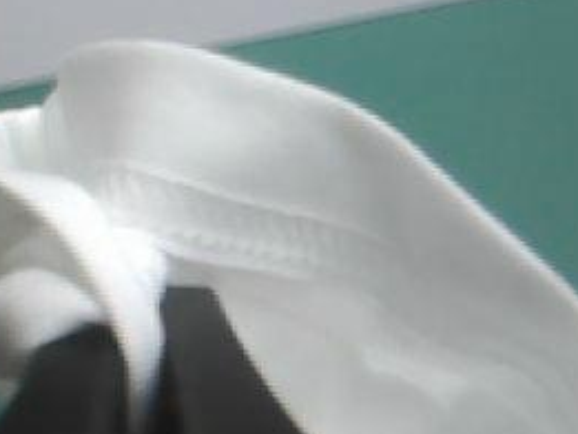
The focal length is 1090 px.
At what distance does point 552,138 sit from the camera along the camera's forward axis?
2.086ft

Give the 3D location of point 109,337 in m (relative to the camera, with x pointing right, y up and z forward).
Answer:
(-0.017, -0.011, 0.104)

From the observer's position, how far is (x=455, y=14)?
670mm

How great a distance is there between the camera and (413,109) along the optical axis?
2.075 ft

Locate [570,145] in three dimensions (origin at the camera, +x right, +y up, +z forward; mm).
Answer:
(154, 41, 635)

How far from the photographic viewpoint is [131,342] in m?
0.10

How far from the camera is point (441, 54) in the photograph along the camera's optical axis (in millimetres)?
654

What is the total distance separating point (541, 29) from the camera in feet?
2.21

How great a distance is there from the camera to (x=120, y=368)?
3.93 inches

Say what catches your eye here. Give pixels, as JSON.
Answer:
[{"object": "T-shirt", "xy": [328, 286]}]

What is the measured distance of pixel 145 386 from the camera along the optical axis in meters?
0.11
